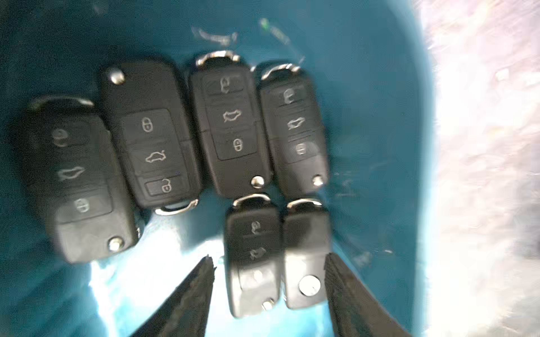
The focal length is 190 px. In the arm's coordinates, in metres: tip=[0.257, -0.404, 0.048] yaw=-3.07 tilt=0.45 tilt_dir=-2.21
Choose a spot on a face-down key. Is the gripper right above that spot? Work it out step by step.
Face-down key: pixel (306, 253)
Spot straight below the gripper: (266, 260)
Offset right in the image ≈ 0.023 m
Offset up in the image ≈ 0.000 m
Image right, in the arm's axes = (cos(yaw), sin(yaw)) = (cos(-3.07), sin(-3.07)) = (-0.997, -0.072)
Image up, in the arm's axes = (-sin(yaw), cos(yaw)) = (0.072, -0.997)
Move = offset right · image right + offset up · image up = 0.023 · (-0.997, -0.072) + 0.000 · (0.072, -0.997) = (-0.023, -0.002) m
Target = tip + move = (0.257, -0.404) + (-0.023, -0.002) = (0.234, -0.406) m
Distance to move = √((-0.023)² + (-0.002)²) = 0.023 m
Lined up (within 0.02 m)? 0.023 ≥ 0.02, so no
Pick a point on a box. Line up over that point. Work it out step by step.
Box: pixel (380, 117)
Spot straight below the gripper: (266, 260)
Offset right in the image ≈ 0.042 m
Offset up in the image ≈ 0.069 m
Image right, in the arm's axes = (cos(yaw), sin(yaw)) = (cos(-3.07), sin(-3.07)) = (-0.997, -0.072)
Image up, in the arm's axes = (-sin(yaw), cos(yaw)) = (0.072, -0.997)
Move = offset right · image right + offset up · image up = 0.042 · (-0.997, -0.072) + 0.069 · (0.072, -0.997) = (-0.037, -0.072) m
Target = tip + move = (0.257, -0.404) + (-0.037, -0.072) = (0.220, -0.476) m
Distance to move = √((-0.037)² + (-0.072)²) = 0.081 m
Lined up to begin with (within 0.02 m)? 0.081 ≥ 0.02, so no
